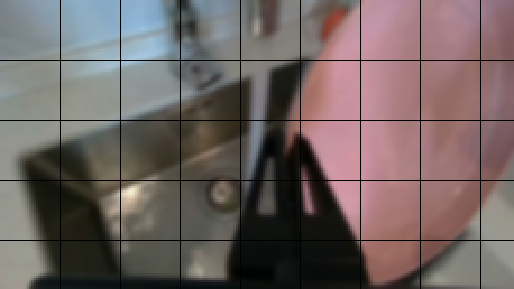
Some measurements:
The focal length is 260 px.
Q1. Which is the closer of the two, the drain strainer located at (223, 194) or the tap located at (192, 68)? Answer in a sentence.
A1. The tap is closest.

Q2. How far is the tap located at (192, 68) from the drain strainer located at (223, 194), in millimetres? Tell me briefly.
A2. About 327 millimeters, straight-line.

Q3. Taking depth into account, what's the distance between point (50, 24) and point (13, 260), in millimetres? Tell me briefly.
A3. Best guess: 282 millimeters.

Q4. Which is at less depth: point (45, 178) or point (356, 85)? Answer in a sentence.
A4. It's point (356, 85).

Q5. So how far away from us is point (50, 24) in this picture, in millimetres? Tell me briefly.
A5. 331 millimeters from the camera.

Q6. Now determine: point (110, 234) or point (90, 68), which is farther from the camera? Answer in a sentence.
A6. The farther one is point (110, 234).

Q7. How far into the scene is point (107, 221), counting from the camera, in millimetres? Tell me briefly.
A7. Roughly 534 millimeters.

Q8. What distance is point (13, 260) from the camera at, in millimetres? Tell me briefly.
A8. About 283 millimeters from the camera.

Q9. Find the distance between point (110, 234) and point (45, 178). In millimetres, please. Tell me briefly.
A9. Approximately 197 millimeters.

